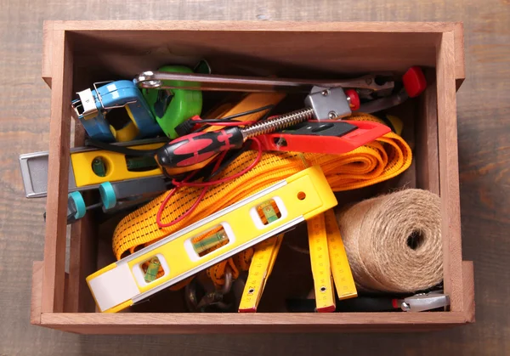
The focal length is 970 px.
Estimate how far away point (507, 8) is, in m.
1.004
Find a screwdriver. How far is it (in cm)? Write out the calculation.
Location: (229, 138)
Edges: (157, 160), (356, 93)
Size in the image = sqrt((356 - 157)**2 + (160 - 93)**2) = 210 px
Actual size ~ 18.8 cm
Distance from the camera = focal length * actual size / size in the image = 970 * 18.8 / 210 = 86.8 cm
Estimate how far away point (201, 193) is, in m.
0.905
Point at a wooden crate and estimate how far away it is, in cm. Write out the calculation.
Location: (235, 55)
Edges: (48, 181), (453, 120)
Size in the image = sqrt((453 - 48)**2 + (181 - 120)**2) = 410 px
Actual size ~ 36.1 cm
Distance from the camera = focal length * actual size / size in the image = 970 * 36.1 / 410 = 85.4 cm
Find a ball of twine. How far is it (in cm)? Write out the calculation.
Location: (394, 241)
Edges: (371, 291), (420, 189)
Size in the image = sqrt((420 - 371)**2 + (291 - 189)**2) = 113 px
Actual size ~ 10.1 cm
Distance from the camera = focal length * actual size / size in the image = 970 * 10.1 / 113 = 86.7 cm
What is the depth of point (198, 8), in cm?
100.1
